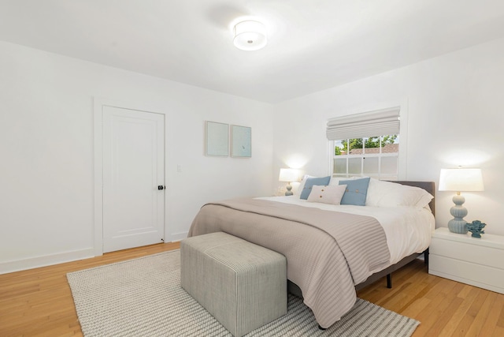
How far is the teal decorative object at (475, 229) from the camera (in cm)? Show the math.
Endpoints: (466, 225), (486, 225)
Actual size ≈ 19.7 cm
Size in the image = 486 − 466 = 20 px
Focal length ≈ 250 px
Depth = focal length × actual size / size in the image = 250 × 19.7 / 20 = 246.2 cm
